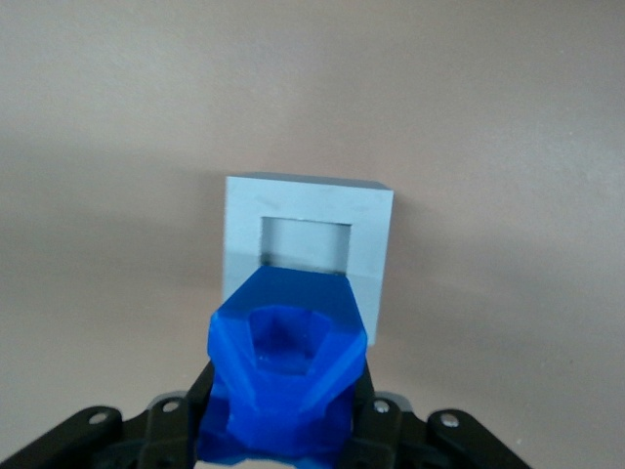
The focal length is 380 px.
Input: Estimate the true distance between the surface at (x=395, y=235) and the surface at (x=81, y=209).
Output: Best guess: 24.6 centimetres.
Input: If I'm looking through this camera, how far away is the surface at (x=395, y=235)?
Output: Roughly 28.6 centimetres.
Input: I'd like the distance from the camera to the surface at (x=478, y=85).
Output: Its depth is about 26.2 centimetres.
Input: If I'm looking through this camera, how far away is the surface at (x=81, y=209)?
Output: 29.4 centimetres.
